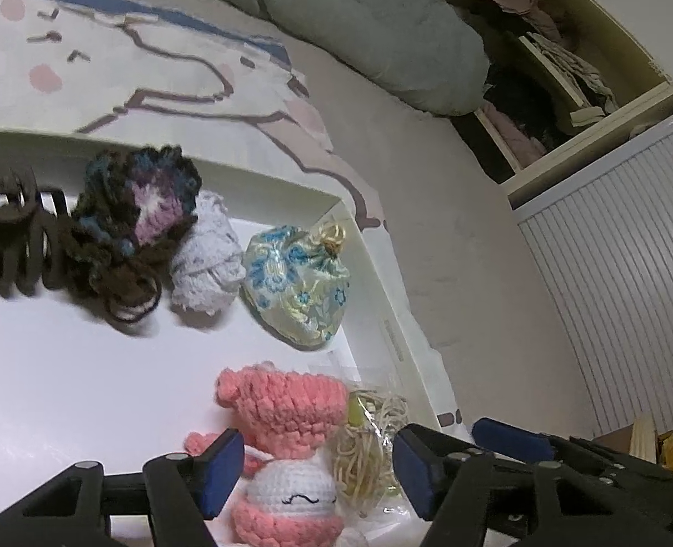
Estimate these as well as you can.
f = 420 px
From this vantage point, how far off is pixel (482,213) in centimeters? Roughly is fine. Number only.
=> 84
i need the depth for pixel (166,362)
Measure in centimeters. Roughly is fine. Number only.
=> 21
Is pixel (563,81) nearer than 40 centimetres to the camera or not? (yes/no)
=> No
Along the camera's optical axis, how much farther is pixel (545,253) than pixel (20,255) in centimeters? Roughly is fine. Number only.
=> 82
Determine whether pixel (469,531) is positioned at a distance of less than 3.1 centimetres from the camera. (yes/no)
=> No
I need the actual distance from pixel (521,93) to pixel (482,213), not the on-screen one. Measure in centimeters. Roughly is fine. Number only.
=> 65
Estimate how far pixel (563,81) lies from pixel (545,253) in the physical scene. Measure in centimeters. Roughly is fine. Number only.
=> 48
